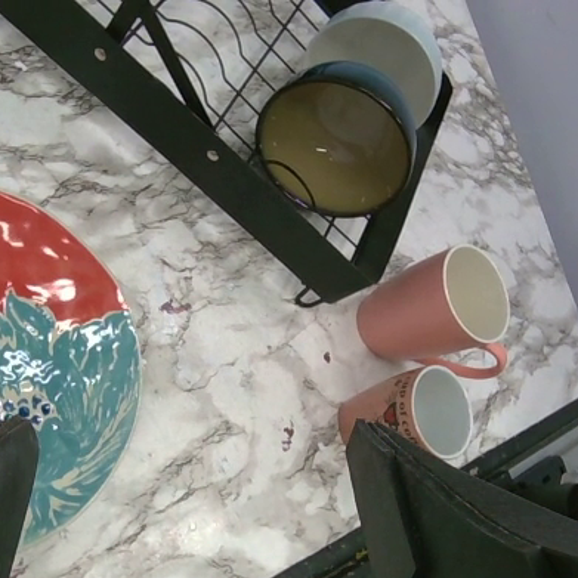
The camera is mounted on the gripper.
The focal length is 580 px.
Question: gripper too close to the white bowl @ (382, 36). which way should it move sideways, left or right? Format: JSON
Answer: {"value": "left"}

Question: Camera directions only: what left/right, up/down and forward/back move takes the white bowl @ (382, 36) to the dish rack @ (221, 73)? (in cm) Positive means left and up and forward. Format: JSON
Answer: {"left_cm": 12.6, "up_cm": -1.1, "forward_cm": 3.7}

